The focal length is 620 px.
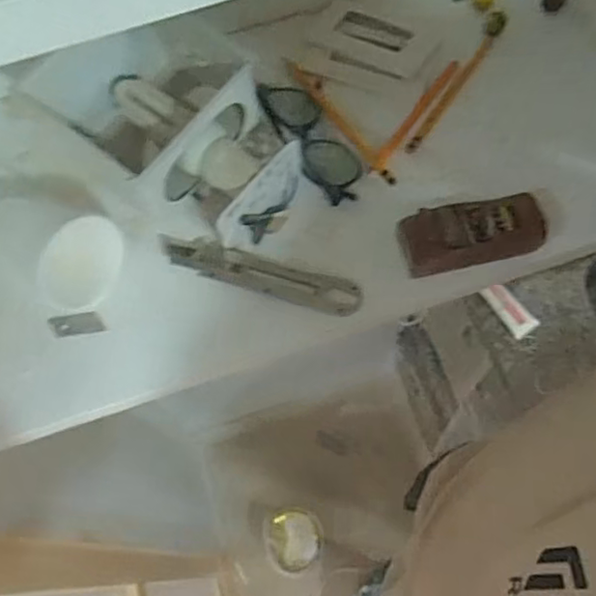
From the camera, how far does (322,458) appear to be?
2.036 meters

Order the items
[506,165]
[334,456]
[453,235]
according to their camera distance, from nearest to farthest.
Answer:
[453,235], [506,165], [334,456]

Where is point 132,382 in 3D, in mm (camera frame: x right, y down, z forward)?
(-130, 66, 485)

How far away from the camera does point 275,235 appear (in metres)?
0.521

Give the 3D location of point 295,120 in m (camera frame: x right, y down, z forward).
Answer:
(-0.003, -0.156, 0.545)

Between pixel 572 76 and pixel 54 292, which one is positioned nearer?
pixel 54 292

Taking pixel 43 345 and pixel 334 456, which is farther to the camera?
pixel 334 456

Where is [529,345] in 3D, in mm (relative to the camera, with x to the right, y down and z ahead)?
(422, 86, 1132)

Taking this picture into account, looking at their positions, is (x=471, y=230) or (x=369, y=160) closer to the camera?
(x=471, y=230)

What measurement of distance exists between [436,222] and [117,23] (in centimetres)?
33.9

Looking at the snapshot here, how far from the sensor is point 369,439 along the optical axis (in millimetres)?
2043

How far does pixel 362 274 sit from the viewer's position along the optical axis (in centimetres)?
51.2

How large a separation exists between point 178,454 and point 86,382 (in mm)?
1553

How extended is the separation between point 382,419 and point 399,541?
1.252 ft

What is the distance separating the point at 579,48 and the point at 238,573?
1.688 m

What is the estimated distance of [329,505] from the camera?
200.5cm

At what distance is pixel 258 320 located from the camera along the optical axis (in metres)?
0.493

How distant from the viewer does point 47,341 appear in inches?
19.36

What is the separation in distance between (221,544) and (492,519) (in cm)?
170.5

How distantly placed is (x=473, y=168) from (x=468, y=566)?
32.0 centimetres

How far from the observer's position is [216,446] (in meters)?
2.005

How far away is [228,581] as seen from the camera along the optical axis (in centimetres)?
180.3

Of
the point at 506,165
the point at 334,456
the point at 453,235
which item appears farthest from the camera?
the point at 334,456
